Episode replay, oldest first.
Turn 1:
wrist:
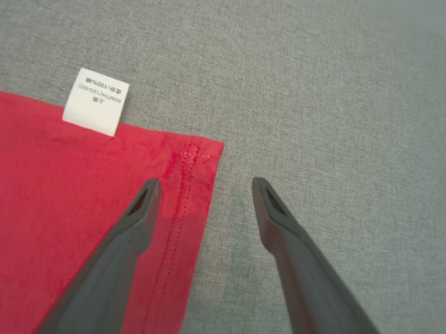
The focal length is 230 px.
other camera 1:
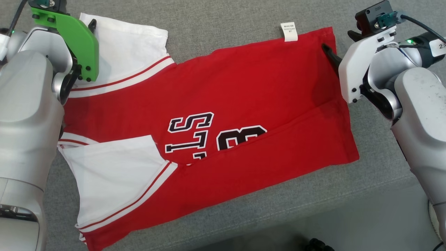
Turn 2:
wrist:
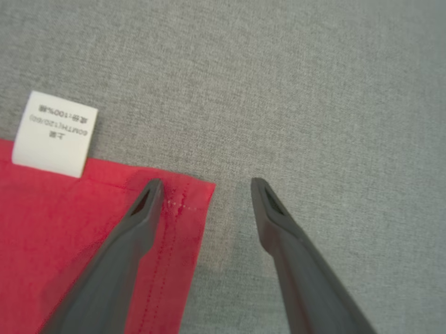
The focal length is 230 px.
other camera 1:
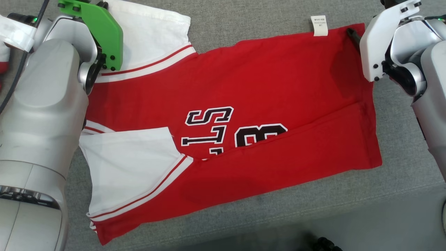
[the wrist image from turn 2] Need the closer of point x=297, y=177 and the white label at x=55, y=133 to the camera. It looks like the white label at x=55, y=133 is nearer.
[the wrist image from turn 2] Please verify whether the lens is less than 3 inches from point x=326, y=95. no
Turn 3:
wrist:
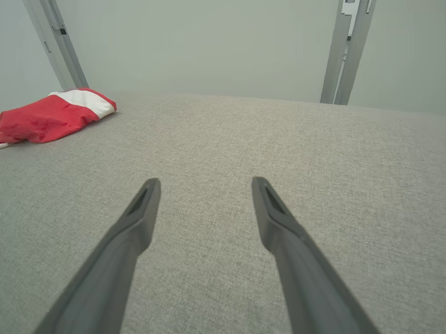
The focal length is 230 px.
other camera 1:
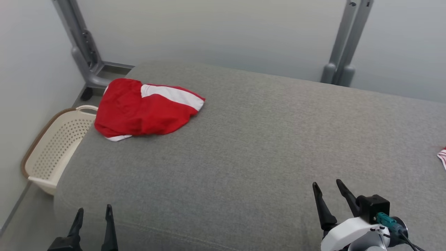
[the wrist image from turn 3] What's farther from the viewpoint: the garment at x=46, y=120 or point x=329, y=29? The farther one is point x=329, y=29.
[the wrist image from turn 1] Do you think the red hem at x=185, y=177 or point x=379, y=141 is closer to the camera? It looks like the red hem at x=185, y=177 is nearer.
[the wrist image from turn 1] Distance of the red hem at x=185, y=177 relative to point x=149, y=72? That's roughly 2.8 inches.
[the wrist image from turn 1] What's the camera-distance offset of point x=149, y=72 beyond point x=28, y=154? Point x=149, y=72 sits 1.3 inches further back.
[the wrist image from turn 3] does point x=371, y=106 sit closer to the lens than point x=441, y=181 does no
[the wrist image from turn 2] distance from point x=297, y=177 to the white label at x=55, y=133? About 4.9 inches.
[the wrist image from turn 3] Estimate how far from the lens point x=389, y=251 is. The camera is 7.3 inches from point x=389, y=251.
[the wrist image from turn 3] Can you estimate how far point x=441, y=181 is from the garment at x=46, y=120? Around 20.8 inches, point to point.
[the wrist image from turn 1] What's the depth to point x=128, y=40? 5.5 inches or so.
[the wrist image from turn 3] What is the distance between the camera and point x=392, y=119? 14.0 inches or so.
